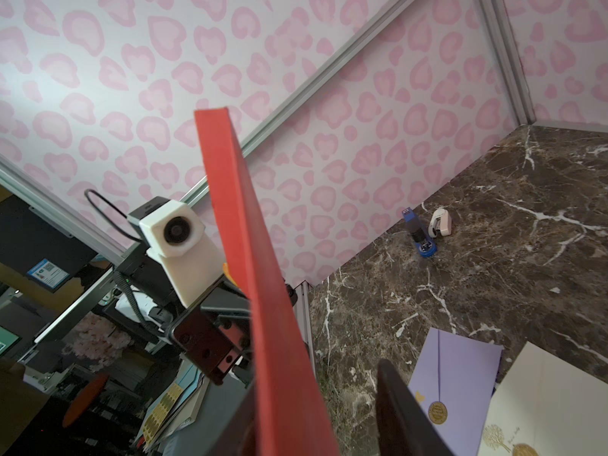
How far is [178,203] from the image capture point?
192 mm

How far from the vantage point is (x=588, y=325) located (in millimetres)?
283

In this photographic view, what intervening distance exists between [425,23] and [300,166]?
1.342 ft

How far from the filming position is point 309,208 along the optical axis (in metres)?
0.71

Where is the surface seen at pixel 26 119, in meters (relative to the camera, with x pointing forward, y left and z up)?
(0.598, 0.591, 0.218)

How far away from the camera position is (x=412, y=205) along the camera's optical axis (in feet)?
2.36

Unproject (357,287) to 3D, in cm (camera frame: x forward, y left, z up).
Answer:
(62.1, -13.3, -13.7)

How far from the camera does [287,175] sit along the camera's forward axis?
0.68m

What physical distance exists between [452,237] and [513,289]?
0.17m

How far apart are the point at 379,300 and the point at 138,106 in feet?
2.18

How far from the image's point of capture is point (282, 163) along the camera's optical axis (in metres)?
0.66

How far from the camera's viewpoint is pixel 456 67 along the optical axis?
582 mm

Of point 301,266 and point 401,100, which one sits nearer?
point 401,100

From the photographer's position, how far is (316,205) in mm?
712

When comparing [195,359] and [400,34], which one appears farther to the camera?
[400,34]

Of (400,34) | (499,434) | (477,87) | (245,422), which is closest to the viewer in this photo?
(245,422)

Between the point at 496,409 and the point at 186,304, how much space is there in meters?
0.37
